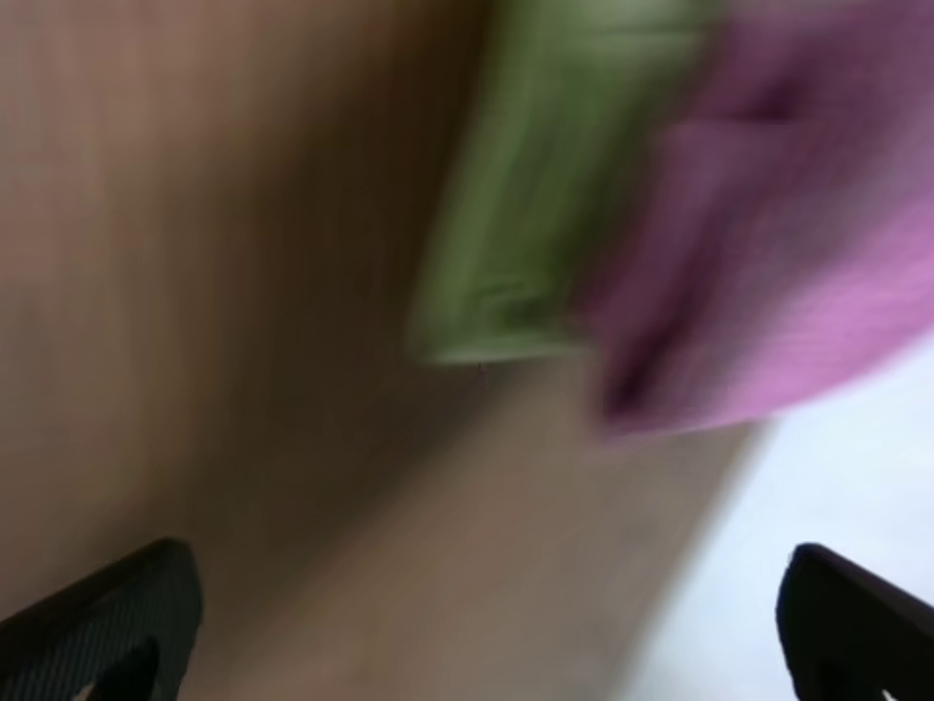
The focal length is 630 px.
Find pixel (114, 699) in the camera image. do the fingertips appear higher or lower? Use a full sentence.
The fingertips are higher in the camera image.
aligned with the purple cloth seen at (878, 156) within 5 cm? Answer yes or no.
No
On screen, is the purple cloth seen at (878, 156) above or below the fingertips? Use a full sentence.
The purple cloth seen at (878, 156) appears above the fingertips in the photo.
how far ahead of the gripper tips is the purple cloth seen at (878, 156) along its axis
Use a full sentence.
Looking down the gripper's axis, the fingertips are behind the purple cloth seen at (878, 156) by 0.063 m.
